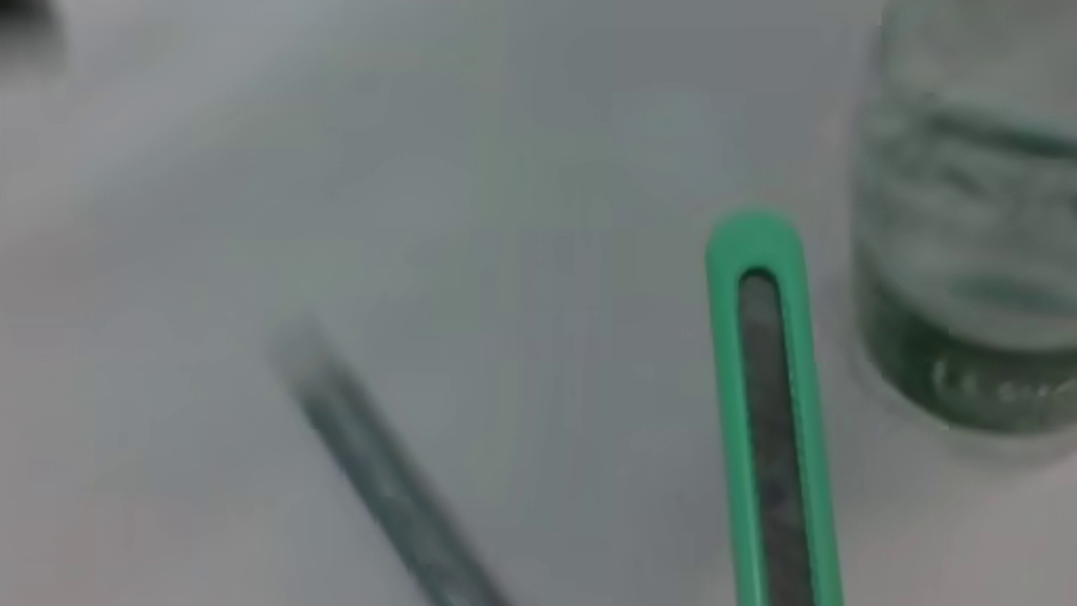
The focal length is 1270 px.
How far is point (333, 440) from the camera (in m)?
0.339
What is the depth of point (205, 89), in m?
0.399
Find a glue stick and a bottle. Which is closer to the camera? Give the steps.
Glue stick: at (417, 533), depth ≈ 31.8 cm
Bottle: at (1014, 217), depth ≈ 19.2 cm
Compare the depths: 19.2 < 31.8
Closer to the camera: bottle
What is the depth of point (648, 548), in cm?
30.5
